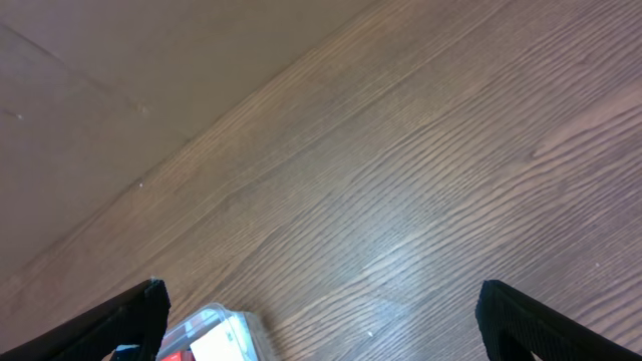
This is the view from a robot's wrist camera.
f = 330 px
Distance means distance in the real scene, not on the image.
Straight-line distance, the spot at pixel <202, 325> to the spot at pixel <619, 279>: 49.1 cm.
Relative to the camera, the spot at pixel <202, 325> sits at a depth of 42.5 cm.
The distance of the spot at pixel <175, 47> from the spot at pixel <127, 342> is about 45.9 cm.
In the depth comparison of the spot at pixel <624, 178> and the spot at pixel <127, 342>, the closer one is the spot at pixel <127, 342>.
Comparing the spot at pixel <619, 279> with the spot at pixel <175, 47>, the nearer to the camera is the spot at pixel <619, 279>.
